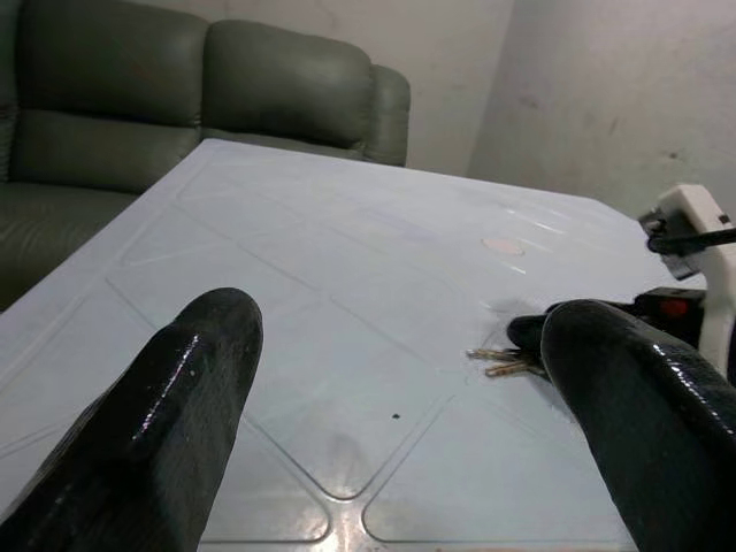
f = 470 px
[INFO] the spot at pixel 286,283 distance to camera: 13.8 inches
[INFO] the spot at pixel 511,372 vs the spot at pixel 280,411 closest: the spot at pixel 280,411
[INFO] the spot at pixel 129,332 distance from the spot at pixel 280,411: 4.0 inches
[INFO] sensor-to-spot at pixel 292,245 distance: 16.7 inches
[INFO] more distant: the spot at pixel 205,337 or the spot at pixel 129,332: the spot at pixel 129,332
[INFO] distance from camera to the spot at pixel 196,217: 17.4 inches
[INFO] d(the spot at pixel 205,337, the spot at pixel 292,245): 13.9 inches
